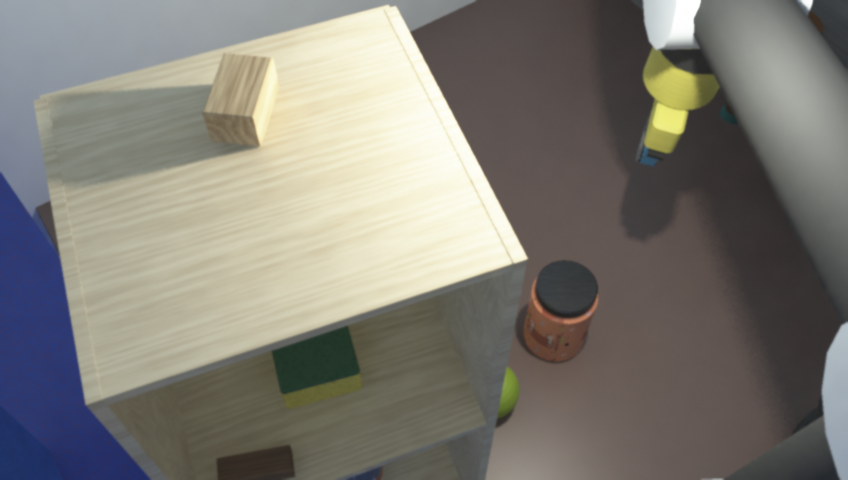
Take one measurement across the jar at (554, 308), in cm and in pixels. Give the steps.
Real size ~ 7.1 cm
Edges: (529, 300), (590, 320)
Size in pixels = sqrt((590 - 529)**2 + (320 - 300)**2) = 64 px
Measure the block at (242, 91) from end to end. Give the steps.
Real size ~ 5.9 cm
Edges: (227, 142), (253, 56)
Size in pixels = sqrt((253 - 227)**2 + (142 - 56)**2) = 90 px
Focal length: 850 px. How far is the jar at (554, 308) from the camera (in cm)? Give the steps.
Depth = focal length * real size / size in pixels = 850 * 7.1 / 64 = 94.3 cm
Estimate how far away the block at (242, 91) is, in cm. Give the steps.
Depth = focal length * real size / size in pixels = 850 * 5.9 / 90 = 55.7 cm
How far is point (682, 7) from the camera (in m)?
0.687
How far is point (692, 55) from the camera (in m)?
0.758
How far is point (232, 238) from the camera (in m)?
0.510
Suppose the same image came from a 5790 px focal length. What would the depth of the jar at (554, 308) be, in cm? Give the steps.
Depth = focal length * real size / size in pixels = 5790 * 7.1 / 64 = 642.3 cm
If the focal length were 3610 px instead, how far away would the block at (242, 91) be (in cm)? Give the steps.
Depth = focal length * real size / size in pixels = 3610 * 5.9 / 90 = 236.7 cm
